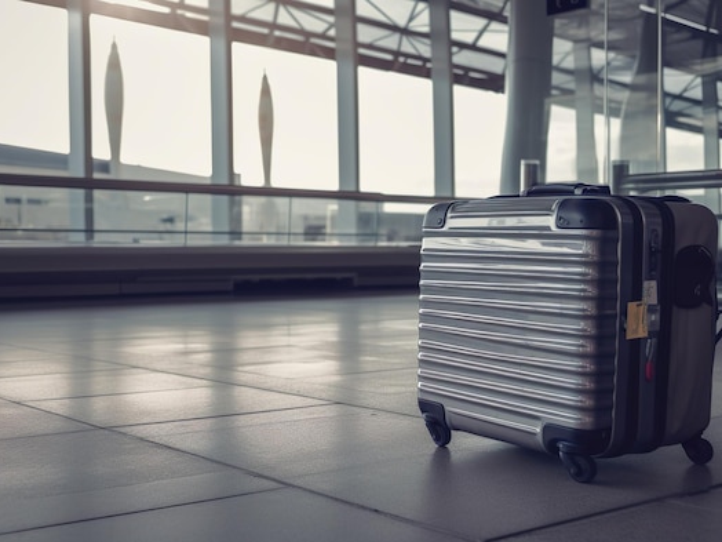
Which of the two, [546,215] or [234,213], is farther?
[234,213]

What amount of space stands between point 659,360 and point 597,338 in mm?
214

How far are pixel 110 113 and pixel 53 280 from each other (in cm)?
515

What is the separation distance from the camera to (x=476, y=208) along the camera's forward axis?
9.86 feet

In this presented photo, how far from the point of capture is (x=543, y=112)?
44.7 ft

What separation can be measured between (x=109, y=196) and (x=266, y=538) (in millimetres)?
11524

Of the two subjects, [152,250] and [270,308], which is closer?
[270,308]

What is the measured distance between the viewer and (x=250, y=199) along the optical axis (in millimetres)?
14674

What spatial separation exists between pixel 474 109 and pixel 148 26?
7.70 m

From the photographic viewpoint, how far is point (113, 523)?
225 cm

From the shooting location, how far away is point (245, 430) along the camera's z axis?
11.2 ft

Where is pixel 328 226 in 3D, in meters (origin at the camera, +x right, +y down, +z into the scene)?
(-0.48, -0.66, 15.74)

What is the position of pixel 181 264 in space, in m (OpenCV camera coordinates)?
(-2.24, -0.09, 13.15)

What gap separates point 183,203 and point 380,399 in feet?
33.3

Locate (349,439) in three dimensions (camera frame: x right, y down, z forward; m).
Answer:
(-0.04, 0.52, 3.25)

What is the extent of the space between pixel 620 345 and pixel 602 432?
224mm

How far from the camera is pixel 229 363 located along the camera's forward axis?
5.53m

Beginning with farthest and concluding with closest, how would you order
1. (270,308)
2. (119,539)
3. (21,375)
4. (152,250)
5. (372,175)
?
(372,175)
(152,250)
(270,308)
(21,375)
(119,539)

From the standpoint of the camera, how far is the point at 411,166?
20.8 meters

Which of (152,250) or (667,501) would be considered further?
(152,250)

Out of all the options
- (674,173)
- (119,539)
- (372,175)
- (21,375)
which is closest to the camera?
(119,539)

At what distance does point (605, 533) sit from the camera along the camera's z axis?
214cm

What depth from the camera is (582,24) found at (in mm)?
12459
